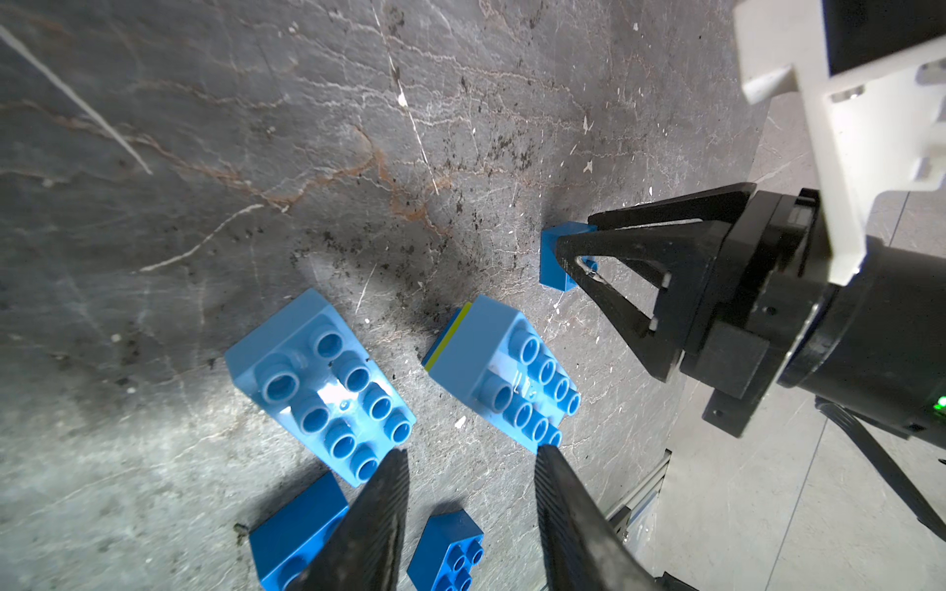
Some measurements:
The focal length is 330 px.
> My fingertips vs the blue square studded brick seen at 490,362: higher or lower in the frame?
Lower.
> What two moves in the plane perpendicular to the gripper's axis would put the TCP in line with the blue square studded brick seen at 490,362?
0.6cm right and 2.0cm up.
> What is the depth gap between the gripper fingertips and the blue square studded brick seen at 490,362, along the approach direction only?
2.0cm.
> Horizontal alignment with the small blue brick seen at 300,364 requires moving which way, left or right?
Left.
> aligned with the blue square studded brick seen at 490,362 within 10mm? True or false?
False.
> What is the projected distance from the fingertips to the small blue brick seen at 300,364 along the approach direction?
1.6cm.
